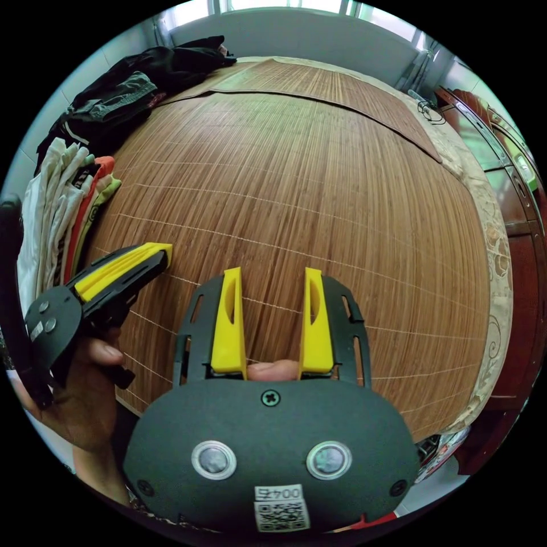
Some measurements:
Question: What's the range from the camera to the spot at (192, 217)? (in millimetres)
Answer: Maybe 218 mm.

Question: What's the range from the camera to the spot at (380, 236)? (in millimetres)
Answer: Maybe 220 mm.

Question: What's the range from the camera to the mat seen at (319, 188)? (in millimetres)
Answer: Maybe 230 mm.

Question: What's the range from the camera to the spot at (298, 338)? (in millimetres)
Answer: Maybe 195 mm.

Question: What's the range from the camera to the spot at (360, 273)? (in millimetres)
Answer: Maybe 209 mm.

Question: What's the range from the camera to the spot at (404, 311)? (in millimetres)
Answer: Maybe 202 mm.

